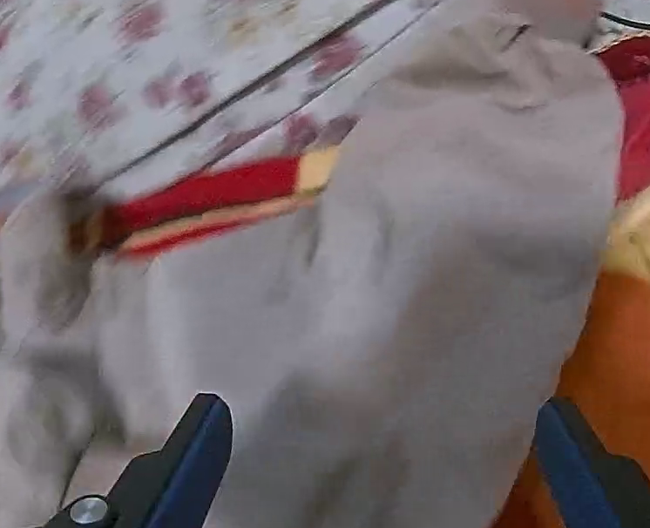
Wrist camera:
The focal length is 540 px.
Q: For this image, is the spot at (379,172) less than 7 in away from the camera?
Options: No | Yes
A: No
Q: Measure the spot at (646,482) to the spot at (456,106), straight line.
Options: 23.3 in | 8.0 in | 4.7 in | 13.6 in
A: 8.0 in
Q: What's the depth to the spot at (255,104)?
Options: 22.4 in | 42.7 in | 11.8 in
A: 11.8 in
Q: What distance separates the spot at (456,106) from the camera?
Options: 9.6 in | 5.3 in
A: 9.6 in
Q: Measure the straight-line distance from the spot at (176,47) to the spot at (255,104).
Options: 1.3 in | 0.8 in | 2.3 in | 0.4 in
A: 2.3 in
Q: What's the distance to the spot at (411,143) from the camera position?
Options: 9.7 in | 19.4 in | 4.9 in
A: 9.7 in
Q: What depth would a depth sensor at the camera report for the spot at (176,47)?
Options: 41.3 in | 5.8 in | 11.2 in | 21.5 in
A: 11.2 in
